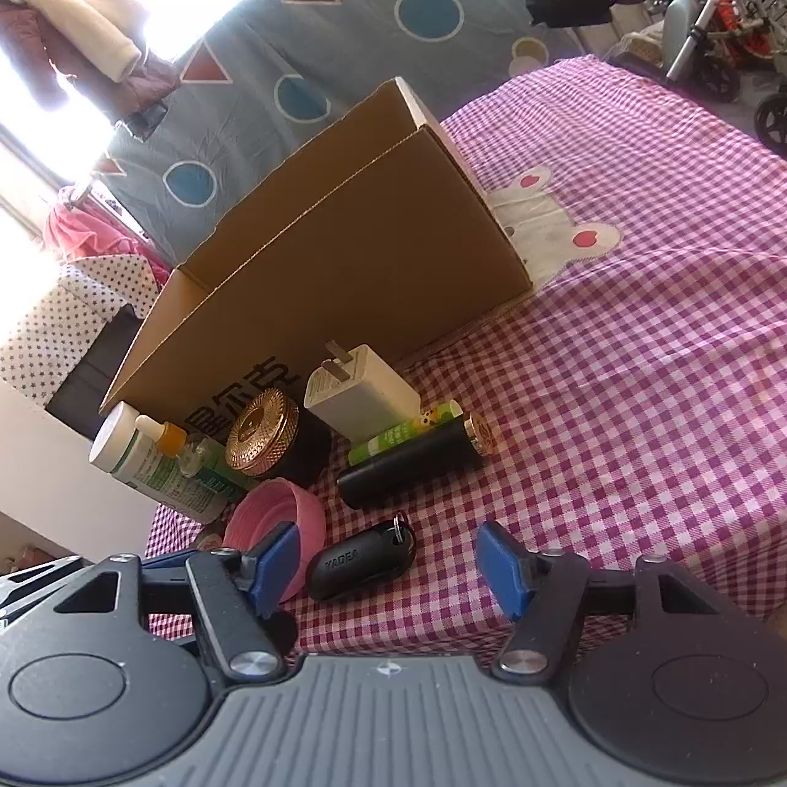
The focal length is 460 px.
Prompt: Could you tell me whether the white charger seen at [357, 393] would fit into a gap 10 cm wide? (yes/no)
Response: Yes

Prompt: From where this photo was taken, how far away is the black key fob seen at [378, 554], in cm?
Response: Roughly 19.5 cm

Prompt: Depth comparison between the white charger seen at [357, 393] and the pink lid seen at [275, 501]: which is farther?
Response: The pink lid

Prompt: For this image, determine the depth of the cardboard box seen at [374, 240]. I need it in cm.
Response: Roughly 21.4 cm

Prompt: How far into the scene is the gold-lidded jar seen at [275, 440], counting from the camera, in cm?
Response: Roughly 24.7 cm

